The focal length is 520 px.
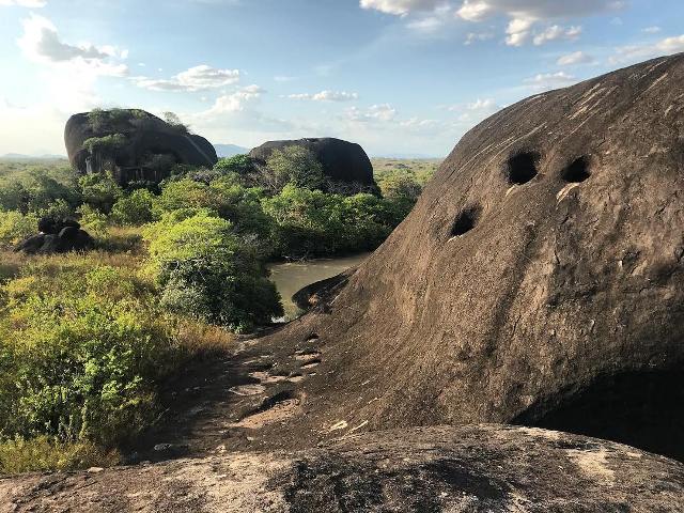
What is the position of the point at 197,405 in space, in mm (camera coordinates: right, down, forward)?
(-2653, 2731, 9570)

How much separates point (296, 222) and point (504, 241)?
25.7 metres

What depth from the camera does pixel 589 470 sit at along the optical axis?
407 cm

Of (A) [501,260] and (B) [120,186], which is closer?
(A) [501,260]

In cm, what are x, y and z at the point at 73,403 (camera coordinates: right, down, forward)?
(-432, 236, 841)

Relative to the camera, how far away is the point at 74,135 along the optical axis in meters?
46.3

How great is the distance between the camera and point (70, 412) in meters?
8.34

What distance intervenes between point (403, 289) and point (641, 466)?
5973 millimetres

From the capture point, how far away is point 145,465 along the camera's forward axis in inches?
176

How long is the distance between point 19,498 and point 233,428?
4916 millimetres

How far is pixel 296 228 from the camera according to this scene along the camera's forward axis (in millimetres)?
32156

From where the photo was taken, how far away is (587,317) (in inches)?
235

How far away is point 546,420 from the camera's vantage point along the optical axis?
5.91 meters

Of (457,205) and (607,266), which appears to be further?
(457,205)

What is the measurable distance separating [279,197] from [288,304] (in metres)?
15.4

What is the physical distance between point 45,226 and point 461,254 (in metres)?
22.4

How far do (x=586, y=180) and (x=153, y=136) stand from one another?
4531cm

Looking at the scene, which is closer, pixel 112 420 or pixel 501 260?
pixel 501 260

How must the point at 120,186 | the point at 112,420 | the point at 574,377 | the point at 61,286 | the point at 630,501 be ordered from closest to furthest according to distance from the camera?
the point at 630,501 < the point at 574,377 < the point at 112,420 < the point at 61,286 < the point at 120,186

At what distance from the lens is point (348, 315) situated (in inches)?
451

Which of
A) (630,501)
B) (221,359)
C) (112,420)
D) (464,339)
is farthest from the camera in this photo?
(221,359)

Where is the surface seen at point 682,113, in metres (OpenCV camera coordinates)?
(4.22, -1.77, 6.47)

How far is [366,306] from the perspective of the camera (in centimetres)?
1130
